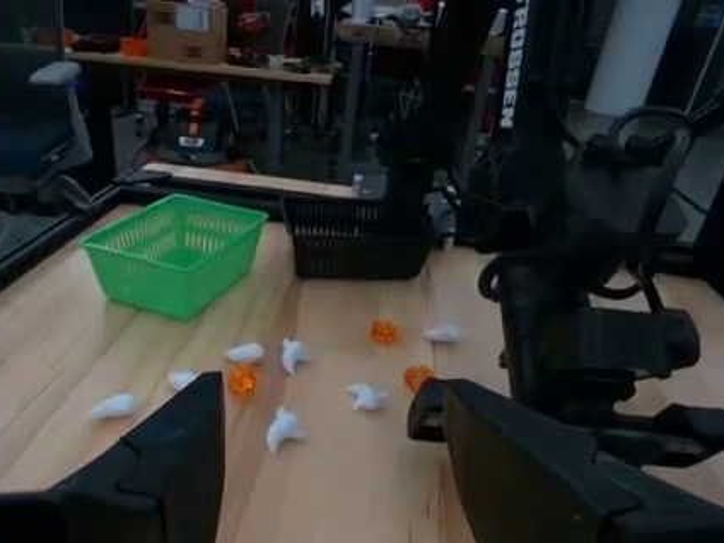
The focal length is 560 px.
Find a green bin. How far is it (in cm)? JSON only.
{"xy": [152, 270], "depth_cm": 45.1}
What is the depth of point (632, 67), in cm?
485.1
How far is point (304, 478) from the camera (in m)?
0.34
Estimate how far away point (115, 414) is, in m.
0.36
